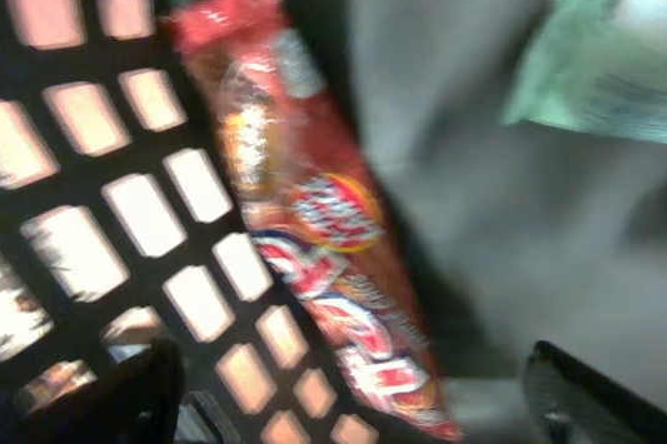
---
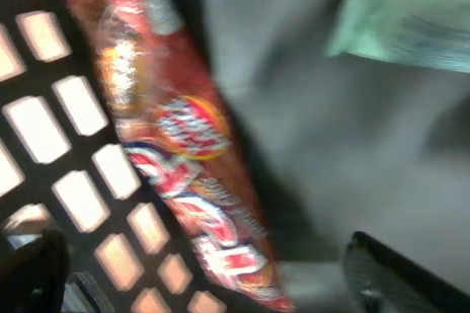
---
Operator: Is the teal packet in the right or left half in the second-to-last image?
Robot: right
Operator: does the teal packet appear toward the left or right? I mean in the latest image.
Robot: right
